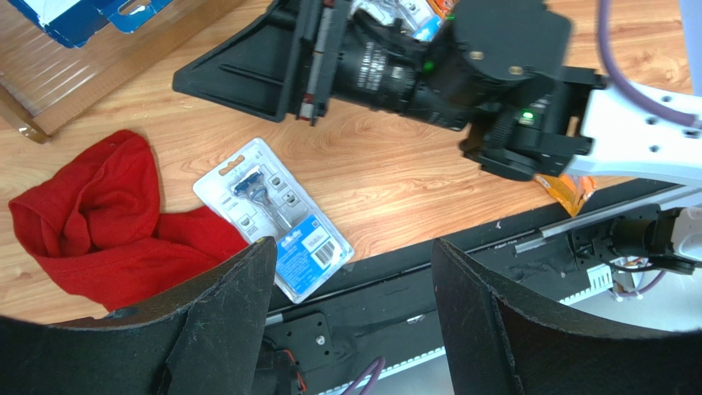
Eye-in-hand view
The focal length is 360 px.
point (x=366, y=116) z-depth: 487 mm
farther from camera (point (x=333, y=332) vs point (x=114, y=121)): Point (x=333, y=332)
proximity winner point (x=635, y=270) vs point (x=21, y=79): Point (x=21, y=79)
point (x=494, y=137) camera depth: 242 mm
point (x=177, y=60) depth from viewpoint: 424 mm
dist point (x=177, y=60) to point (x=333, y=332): 392 mm
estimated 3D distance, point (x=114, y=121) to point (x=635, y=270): 798 mm
